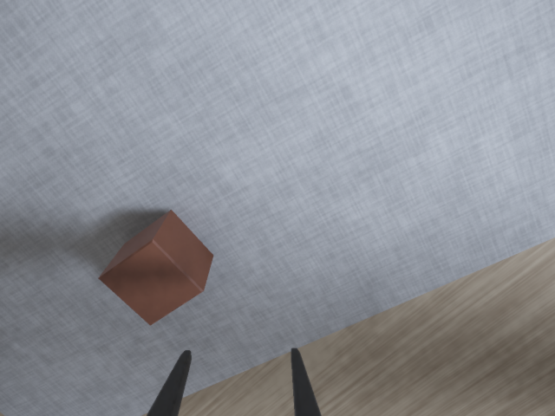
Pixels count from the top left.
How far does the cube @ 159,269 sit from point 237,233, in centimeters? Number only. 4.2
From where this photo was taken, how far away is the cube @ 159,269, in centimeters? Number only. 14.8
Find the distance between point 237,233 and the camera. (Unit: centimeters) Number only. 17.7
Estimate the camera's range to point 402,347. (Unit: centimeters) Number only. 20.7
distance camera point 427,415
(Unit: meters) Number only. 0.229
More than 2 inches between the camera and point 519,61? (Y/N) Y
